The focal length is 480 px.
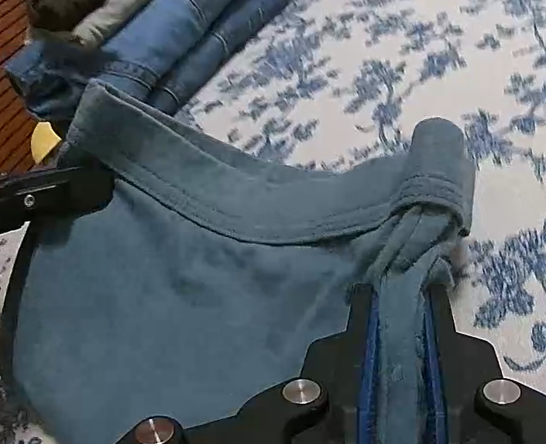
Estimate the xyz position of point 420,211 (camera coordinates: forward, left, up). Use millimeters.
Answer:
(149, -46, 3)

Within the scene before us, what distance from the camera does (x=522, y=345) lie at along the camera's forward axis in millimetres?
140

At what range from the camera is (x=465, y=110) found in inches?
9.19

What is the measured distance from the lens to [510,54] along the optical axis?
25.4 cm

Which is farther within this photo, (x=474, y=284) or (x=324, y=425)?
(x=474, y=284)

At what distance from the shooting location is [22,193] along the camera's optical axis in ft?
0.636

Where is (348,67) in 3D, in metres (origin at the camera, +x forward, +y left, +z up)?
(0.313, -0.048, 0.102)

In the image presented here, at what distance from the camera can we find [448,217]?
0.146 meters

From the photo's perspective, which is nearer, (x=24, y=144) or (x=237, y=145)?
(x=237, y=145)

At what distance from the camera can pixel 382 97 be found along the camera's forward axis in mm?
272

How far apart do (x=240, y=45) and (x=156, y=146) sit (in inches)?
9.34

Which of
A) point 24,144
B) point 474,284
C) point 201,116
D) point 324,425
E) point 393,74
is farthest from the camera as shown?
point 24,144

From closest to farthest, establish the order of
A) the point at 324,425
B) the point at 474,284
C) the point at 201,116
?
1. the point at 324,425
2. the point at 474,284
3. the point at 201,116

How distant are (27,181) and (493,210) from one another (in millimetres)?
199

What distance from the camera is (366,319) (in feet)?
0.330

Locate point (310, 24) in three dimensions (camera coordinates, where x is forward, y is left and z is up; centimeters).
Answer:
(39.3, -2.7, 16.6)

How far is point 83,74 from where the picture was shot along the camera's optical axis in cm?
33.6

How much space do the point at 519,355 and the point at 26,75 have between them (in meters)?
0.395

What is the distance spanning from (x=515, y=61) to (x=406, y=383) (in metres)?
0.217

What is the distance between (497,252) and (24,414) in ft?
0.727

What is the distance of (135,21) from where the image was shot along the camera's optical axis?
0.335 meters

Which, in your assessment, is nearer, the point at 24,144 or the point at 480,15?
the point at 480,15

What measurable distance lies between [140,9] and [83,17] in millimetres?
45
